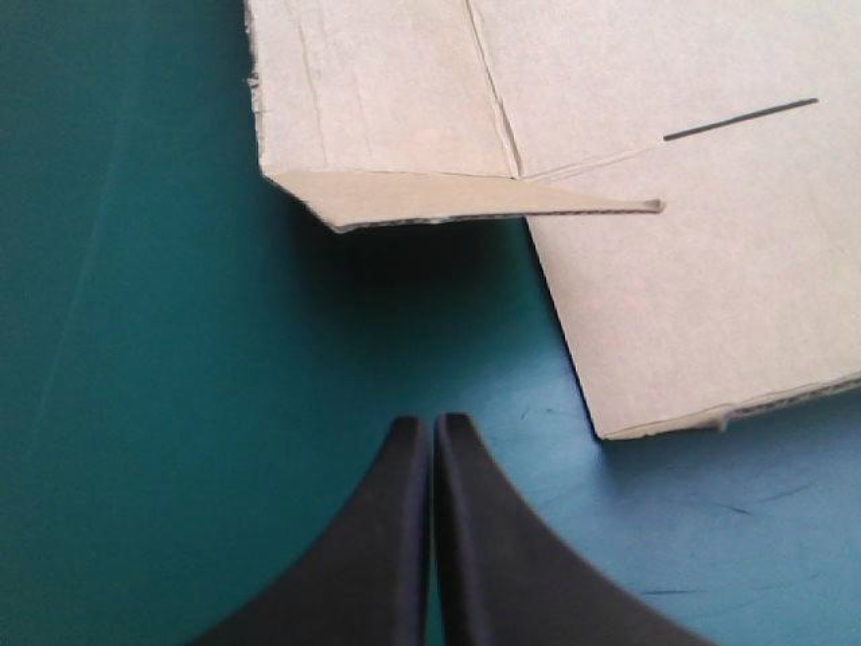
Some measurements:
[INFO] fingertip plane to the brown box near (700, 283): 0.111 metres
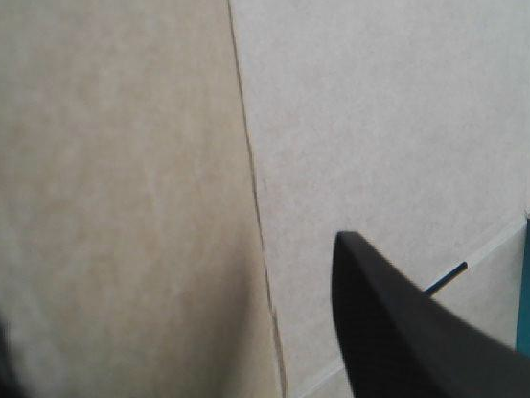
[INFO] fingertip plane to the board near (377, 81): 0.065 metres
